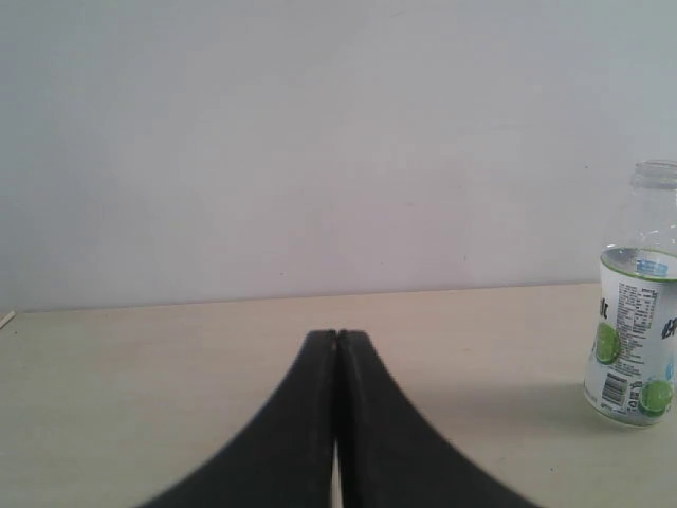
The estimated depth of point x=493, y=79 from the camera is 607 mm.
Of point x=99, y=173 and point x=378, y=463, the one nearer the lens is point x=378, y=463.
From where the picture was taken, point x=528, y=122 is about 630 mm away.
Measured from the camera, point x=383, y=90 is 604 mm away.
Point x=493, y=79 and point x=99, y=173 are 475 mm apart.
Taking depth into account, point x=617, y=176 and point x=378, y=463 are 701 mm apart.
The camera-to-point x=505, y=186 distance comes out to 662 mm.
